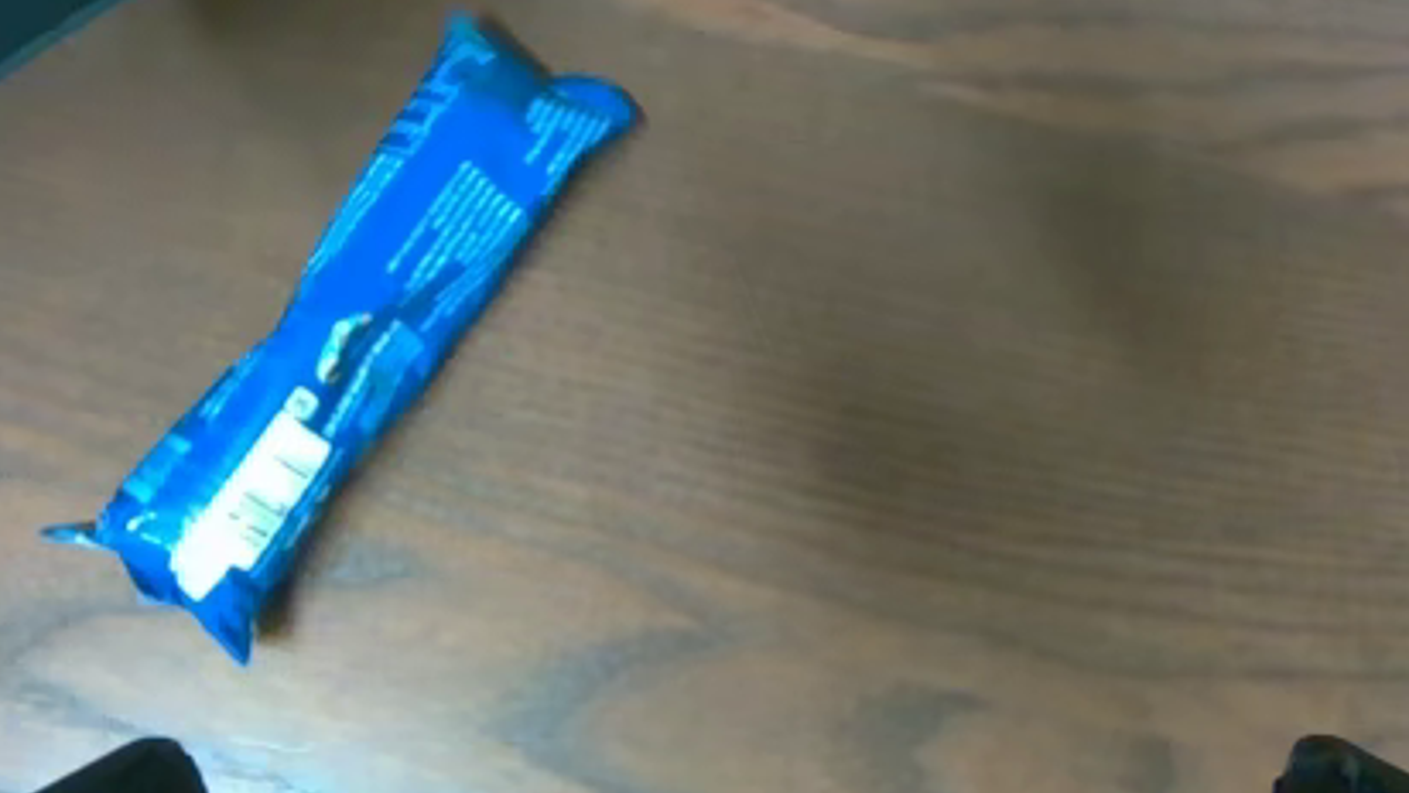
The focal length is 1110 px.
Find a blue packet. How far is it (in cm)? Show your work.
Position in the image: (203, 524)
Edges: (145, 596), (531, 61)
Apparent span = sqrt((531 - 145)^2 + (596 - 61)^2) = 660 px
Real span ≈ 17.0 cm
Distance from the camera = focal length * real span / apparent span = 1110 * 17.0 / 660 = 28.6 cm
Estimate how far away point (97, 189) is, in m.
0.319
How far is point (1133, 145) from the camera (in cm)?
35.4
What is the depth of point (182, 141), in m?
0.325
